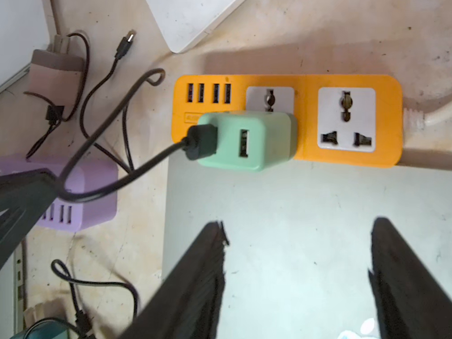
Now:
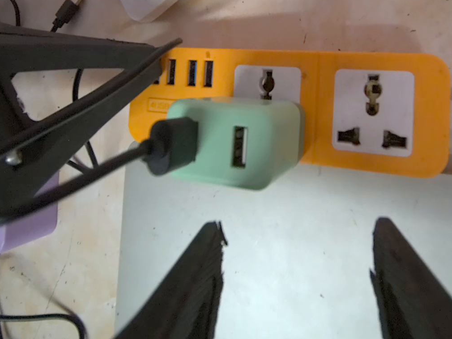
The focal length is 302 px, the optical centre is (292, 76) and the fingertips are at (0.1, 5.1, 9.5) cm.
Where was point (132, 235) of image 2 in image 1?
[173, 219]
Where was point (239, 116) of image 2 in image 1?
[243, 122]
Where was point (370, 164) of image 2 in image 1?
[345, 158]
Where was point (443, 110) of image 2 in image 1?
[396, 116]
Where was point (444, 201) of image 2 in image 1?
[406, 187]
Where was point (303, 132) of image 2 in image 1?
[295, 135]
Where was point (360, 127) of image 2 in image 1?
[338, 131]
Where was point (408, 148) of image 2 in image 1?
[372, 146]
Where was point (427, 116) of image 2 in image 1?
[385, 121]
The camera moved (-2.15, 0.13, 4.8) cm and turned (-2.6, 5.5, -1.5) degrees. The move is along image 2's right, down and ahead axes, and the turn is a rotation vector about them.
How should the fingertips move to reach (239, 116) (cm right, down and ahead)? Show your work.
Same point in image 1: (243, 122)
Lens distortion: small
With the camera's turn undone = (243, 122) rotated by (2.6, -5.5, 1.5) degrees = (212, 107)
Disparity in x = 212 - 239 = -27 px
Pixels from centre = 212 - 292 = -80 px
Depth = (focal length * move right - pixels from centre * move ahead) / disparity = (302 * (-2.15) - (-80) * 4.8) / (-27) = (-649.3 - (-384)) / (-27) = -265.3 / (-27) = 9.8 cm
Right of the camera = (x - centre x) * depth / focal length = (239 - 292) * 9.8 / 302 = -1.7 cm
Down from the camera = (y - centre y) * depth / focal length = (116 - 76) * 9.8 / 302 = 1.3 cm
From the fingertips = (right, down, depth) - fingertips = (-1.7, 1.3, 9.8) - (0.1, 5.1, 9.5) = (-1.8, -3.8, 0.3) cm
Is that point where the fingertips would close? no
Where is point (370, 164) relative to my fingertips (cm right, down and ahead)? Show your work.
Same point in image 1: (345, 158)
Lens distortion: small
With the camera's turn undone = (345, 158) rotated by (2.6, -5.5, 1.5) degrees = (313, 144)
Disparity in x = 313 - 370 = -57 px
Pixels from centre = 313 - 292 = 21 px
Depth = (focal length * move right - pixels from centre * move ahead) / disparity = (302 * (-2.15) - 21 * 4.8) / (-57) = (-649.3 - 100.8) / (-57) = -750.1 / (-57) = 13.2 cm
Right of the camera ~ 3.4 cm
Down from the camera ~ 3.6 cm
From the fingertips = (right, down, depth) - fingertips = (3.4, 3.6, 13.2) - (0.1, 5.1, 9.5) = (3.3, -1.5, 3.7) cm
Is that point where the fingertips would close? no
